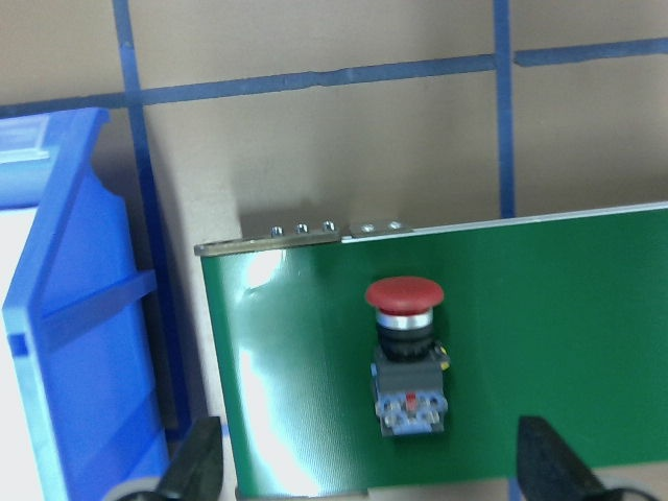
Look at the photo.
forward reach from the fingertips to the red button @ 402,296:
96 millimeters
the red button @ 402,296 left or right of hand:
right
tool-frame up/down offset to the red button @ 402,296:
24 millimeters up
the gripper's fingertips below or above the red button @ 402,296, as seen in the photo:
below
